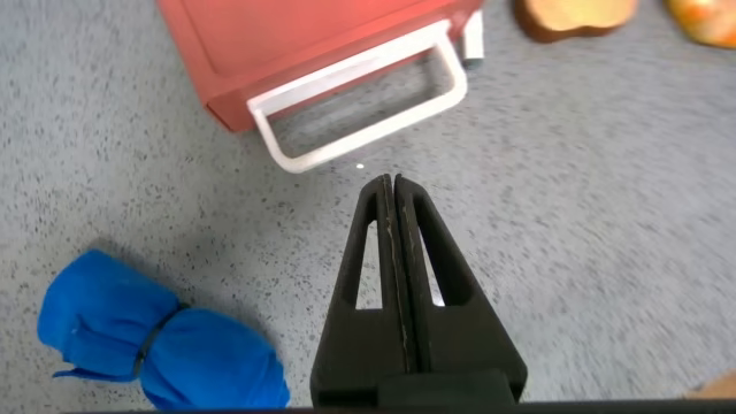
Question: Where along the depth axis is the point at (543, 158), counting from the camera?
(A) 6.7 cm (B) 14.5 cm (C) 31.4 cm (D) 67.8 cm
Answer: C

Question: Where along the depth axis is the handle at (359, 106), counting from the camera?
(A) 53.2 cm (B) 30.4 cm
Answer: B

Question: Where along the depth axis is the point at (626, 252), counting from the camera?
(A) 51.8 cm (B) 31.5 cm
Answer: B

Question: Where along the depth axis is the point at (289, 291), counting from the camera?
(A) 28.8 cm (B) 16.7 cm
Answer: A

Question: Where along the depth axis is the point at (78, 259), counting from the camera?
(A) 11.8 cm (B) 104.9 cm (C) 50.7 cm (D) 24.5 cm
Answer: D

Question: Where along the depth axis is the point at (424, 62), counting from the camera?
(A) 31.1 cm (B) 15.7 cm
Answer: A

